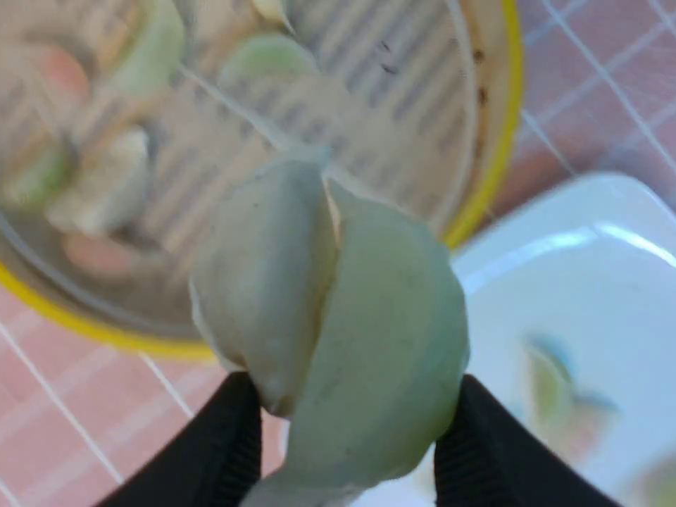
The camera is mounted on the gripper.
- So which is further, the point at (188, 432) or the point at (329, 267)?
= point at (329, 267)
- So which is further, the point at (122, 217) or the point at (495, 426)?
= point at (122, 217)
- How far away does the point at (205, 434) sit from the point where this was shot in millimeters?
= 91
